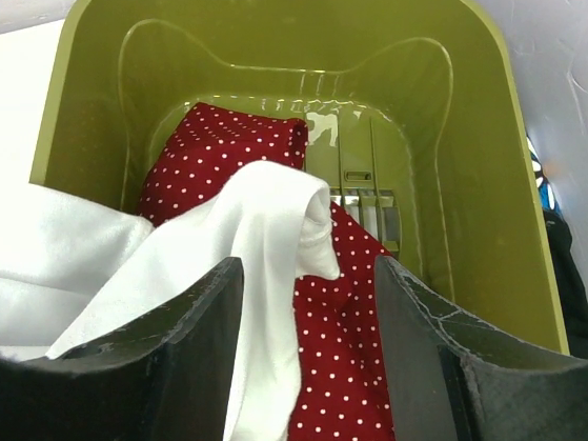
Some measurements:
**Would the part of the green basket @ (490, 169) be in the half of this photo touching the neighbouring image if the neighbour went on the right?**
yes

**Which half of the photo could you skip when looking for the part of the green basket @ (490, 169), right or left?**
left

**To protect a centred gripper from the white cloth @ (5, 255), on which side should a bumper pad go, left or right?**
left

